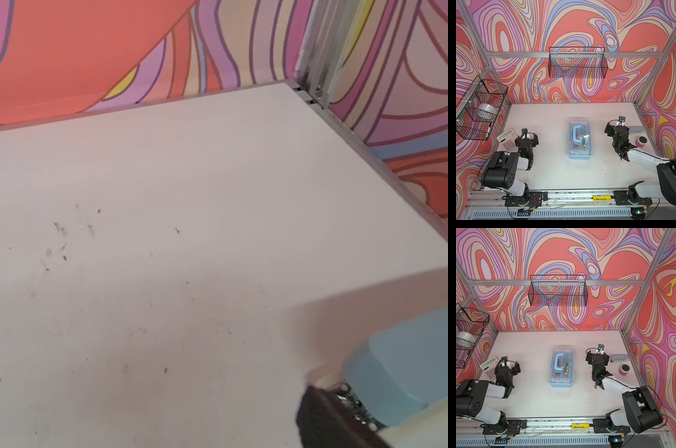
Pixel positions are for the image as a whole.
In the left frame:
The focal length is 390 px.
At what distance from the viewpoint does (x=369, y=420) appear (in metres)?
0.255

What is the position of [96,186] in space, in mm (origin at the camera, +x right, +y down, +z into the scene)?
(-122, -33, 354)

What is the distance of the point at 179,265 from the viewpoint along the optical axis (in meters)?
0.313

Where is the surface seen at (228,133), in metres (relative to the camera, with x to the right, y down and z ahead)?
(0.002, -0.093, 0.434)

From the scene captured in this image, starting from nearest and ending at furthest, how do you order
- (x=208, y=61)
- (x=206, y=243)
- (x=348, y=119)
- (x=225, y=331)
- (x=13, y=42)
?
(x=225, y=331)
(x=206, y=243)
(x=13, y=42)
(x=208, y=61)
(x=348, y=119)

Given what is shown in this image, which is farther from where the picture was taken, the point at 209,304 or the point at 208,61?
the point at 208,61

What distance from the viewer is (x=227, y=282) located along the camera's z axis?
311mm

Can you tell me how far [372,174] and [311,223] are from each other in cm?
9.5

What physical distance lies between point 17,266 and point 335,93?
0.449m

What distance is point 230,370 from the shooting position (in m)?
0.269

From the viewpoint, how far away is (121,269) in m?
0.301

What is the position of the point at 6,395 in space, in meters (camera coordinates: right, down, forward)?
(-0.136, 0.103, 0.227)

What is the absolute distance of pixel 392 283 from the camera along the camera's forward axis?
339mm

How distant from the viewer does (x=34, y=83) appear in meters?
0.405

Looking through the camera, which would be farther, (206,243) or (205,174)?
(205,174)

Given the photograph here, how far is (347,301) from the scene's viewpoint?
12.63 inches

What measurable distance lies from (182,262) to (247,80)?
308mm

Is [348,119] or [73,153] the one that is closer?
[73,153]

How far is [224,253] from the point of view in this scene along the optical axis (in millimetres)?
327

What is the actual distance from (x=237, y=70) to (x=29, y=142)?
28.3cm

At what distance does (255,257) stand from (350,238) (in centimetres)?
8.3

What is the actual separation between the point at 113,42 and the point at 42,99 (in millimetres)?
106

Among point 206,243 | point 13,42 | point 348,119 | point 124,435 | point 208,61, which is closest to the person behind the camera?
point 124,435
